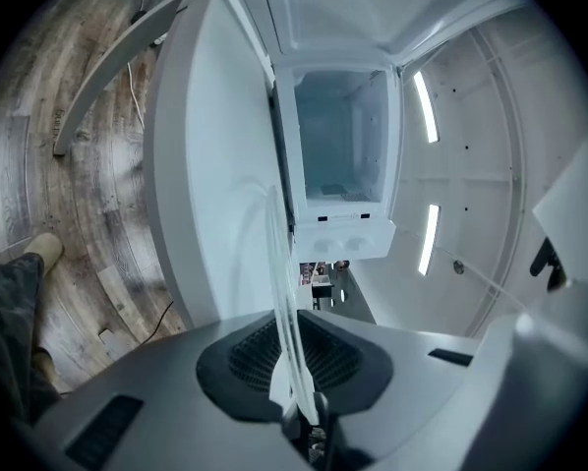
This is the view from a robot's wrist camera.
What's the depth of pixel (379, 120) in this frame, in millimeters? about 254 millimeters
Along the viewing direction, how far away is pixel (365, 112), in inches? about 12.4 inches
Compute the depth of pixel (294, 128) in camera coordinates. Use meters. about 0.233 meters
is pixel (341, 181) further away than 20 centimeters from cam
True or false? true
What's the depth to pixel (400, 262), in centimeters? about 337.4 centimeters
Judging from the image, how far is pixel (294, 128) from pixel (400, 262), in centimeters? about 429.4 centimeters
